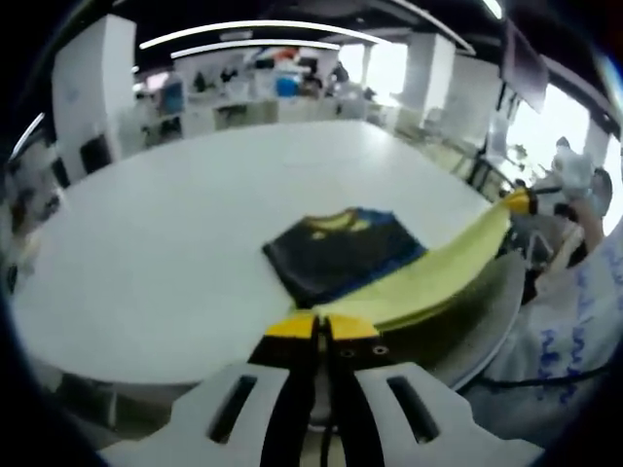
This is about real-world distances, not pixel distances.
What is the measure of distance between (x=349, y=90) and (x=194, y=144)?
2302mm

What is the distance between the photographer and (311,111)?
2.337 m

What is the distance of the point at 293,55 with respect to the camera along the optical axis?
12.995ft

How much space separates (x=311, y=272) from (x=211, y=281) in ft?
0.620

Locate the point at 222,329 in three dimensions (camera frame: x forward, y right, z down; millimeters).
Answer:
(276, -154, 160)

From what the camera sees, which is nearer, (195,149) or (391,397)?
(391,397)

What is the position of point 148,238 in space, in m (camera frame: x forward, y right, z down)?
(0.385, -0.425, 0.026)

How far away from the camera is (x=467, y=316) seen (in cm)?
30.7

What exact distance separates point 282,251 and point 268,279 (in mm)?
68

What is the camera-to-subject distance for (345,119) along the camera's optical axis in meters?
2.496

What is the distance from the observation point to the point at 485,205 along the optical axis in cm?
63.8

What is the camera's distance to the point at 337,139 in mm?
947

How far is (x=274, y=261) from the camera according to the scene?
382mm

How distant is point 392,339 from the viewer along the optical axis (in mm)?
291

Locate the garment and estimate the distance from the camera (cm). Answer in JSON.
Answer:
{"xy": [340, 255], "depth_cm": 41.1}

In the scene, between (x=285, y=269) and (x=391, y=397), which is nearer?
(x=391, y=397)

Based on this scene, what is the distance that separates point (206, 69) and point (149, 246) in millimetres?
6338

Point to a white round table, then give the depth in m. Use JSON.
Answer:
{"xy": [175, 233], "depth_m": 0.410}

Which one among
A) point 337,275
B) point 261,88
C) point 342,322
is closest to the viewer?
point 342,322
